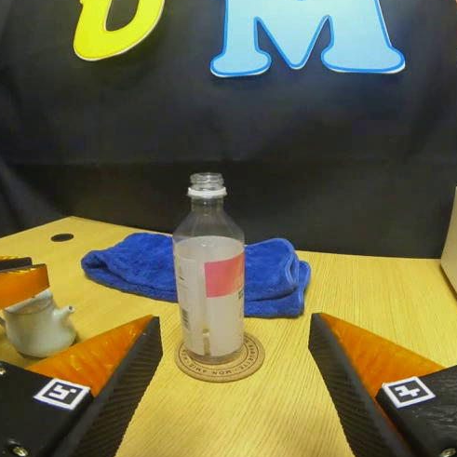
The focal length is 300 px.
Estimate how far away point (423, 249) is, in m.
0.444
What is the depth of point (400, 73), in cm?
38.7
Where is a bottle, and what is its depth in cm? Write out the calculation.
Location: (209, 239)
Endpoints: (175, 268), (244, 268)
Size in the image = 244 − 175 = 69 px
True size ≈ 5.3 cm
Depth = focal length × true size / size in the image = 300 × 5.3 / 69 = 23.0 cm
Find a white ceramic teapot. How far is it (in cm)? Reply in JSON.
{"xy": [40, 332], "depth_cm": 20.7}
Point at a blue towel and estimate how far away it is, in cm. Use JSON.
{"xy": [131, 267], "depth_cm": 40.6}
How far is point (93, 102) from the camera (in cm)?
59.6
